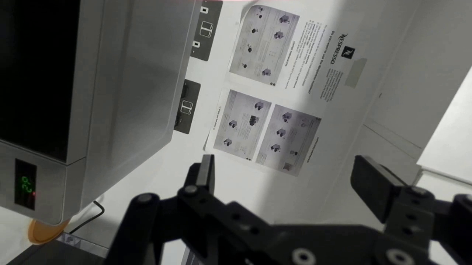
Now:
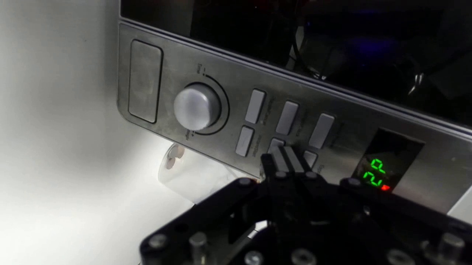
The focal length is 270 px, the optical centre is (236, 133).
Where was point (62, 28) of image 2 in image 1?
out of view
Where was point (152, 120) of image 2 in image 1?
out of view
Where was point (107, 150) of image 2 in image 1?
out of view
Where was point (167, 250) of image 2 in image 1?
on the gripper
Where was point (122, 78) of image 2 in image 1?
out of view
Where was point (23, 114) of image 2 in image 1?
out of view
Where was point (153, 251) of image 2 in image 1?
on the gripper
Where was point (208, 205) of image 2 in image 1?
on the gripper
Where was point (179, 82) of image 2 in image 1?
out of view
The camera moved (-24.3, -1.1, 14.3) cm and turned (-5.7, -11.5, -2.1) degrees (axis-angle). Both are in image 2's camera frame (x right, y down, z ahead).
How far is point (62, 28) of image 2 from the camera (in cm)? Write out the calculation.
Same point in image 1: out of view, so can't triangulate
Estimated depth ≈ 17.8 cm
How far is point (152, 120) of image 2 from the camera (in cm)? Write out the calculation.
Same point in image 1: out of view, so can't triangulate
Estimated depth ≈ 22.4 cm
